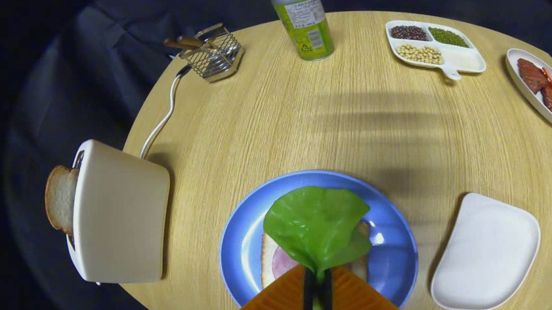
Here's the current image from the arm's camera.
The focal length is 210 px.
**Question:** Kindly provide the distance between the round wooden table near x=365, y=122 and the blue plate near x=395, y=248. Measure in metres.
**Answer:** It's about 0.169 m.

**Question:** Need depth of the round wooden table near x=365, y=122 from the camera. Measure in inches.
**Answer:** Roughly 9.6 in.

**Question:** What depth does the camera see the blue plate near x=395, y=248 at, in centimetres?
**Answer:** Estimated at 16.0 cm.

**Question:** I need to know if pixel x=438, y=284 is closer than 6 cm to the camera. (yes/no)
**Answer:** no

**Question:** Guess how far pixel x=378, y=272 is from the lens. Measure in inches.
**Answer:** Roughly 6.4 in.

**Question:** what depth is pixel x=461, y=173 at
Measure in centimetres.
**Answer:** That's 17.1 cm.

